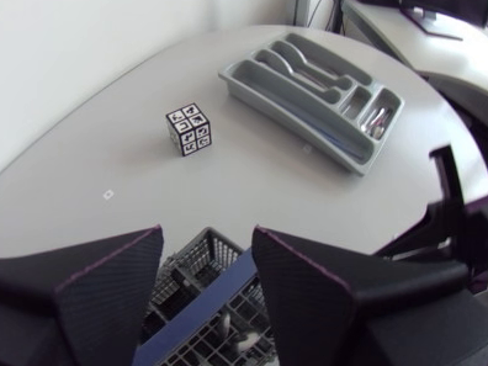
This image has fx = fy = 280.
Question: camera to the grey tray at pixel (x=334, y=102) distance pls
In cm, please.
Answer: ~55.0 cm.

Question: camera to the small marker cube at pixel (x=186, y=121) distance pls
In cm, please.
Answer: ~48.8 cm.

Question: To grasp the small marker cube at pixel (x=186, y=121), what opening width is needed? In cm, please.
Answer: ~6.9 cm.

